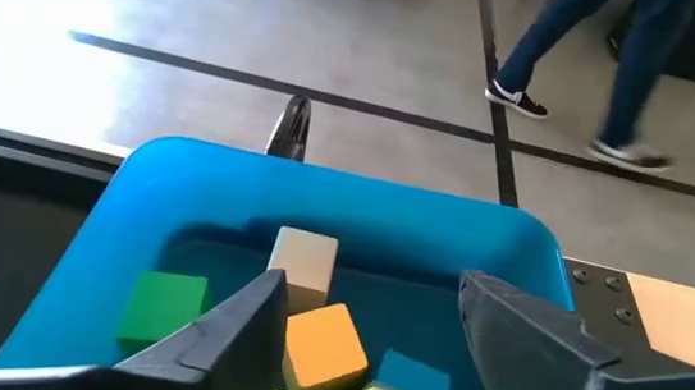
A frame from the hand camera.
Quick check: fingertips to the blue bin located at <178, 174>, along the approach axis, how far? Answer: 9.0 centimeters forward.
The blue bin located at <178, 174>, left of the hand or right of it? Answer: I'd say left.
